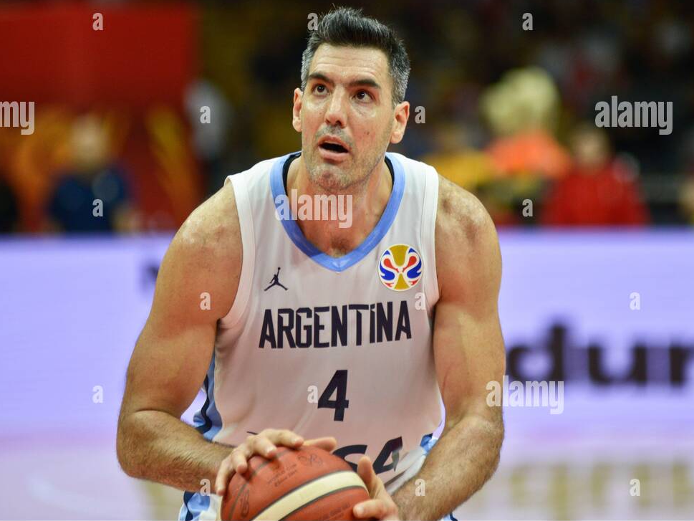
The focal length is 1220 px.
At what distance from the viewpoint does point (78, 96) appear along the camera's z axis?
10816 mm

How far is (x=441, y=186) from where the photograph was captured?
13.3 ft

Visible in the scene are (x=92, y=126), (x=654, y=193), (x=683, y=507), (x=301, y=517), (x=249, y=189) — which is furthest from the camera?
(x=654, y=193)

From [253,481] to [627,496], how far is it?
3.78m

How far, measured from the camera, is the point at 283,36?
1557cm

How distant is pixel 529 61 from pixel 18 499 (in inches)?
404

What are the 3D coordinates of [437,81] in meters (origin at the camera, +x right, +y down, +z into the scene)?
(1.14, -2.27, 15.43)

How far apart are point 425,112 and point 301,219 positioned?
11.2m

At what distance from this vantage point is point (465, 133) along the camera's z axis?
13.0 meters

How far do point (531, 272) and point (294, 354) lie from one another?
4.75 metres

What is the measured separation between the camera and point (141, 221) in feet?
35.2

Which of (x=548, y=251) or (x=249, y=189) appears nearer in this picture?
(x=249, y=189)

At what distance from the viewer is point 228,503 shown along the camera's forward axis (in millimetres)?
3383

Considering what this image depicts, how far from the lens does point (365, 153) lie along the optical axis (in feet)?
12.3

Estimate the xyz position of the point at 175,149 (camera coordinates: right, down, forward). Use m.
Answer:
(-1.60, -1.04, 11.34)

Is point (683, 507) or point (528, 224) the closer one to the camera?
point (683, 507)

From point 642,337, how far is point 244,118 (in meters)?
8.07

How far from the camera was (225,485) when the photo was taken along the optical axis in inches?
132

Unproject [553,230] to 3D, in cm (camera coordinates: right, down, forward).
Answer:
(146, -21, 867)

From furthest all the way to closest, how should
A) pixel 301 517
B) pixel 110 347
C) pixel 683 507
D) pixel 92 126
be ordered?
1. pixel 92 126
2. pixel 110 347
3. pixel 683 507
4. pixel 301 517

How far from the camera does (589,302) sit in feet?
27.3

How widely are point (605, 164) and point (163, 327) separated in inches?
236

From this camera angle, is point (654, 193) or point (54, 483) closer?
point (54, 483)
